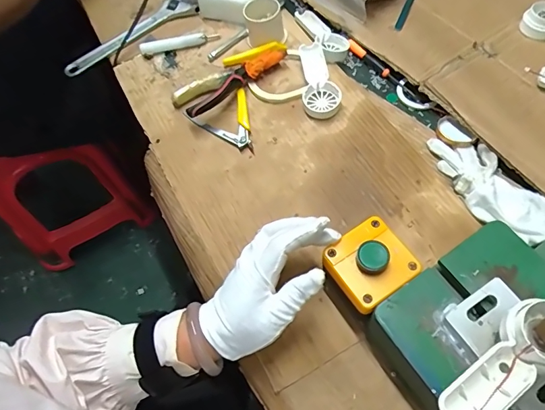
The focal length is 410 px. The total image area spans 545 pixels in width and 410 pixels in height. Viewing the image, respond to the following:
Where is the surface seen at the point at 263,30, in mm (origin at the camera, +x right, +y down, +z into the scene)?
(-13, -246, 571)

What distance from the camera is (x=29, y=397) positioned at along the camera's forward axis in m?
0.258

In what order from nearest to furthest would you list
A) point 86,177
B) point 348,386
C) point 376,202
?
point 348,386 → point 376,202 → point 86,177

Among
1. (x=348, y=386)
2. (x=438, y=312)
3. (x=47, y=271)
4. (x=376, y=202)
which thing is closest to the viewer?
(x=438, y=312)

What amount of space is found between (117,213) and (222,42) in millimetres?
694

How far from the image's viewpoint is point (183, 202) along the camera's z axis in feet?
1.577

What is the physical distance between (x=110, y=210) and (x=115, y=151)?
264 millimetres

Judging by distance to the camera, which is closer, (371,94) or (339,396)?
(339,396)

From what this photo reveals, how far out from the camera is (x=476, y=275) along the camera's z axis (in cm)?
34.8

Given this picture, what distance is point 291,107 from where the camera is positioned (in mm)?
528

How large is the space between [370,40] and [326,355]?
41.7cm

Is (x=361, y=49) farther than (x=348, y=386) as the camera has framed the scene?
Yes

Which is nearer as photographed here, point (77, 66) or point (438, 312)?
point (438, 312)

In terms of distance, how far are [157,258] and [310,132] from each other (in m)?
0.871

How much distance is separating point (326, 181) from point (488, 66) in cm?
27.1

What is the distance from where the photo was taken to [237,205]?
46.7 cm

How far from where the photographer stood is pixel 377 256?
0.354 meters

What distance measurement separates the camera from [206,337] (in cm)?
36.5

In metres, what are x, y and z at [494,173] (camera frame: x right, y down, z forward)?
(0.250, -0.035, 0.448)

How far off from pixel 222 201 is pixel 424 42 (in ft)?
1.153

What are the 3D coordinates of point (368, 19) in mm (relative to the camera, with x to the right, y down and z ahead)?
(138, -265, 576)

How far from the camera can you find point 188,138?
51.9cm

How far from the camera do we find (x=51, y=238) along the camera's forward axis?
3.475 feet
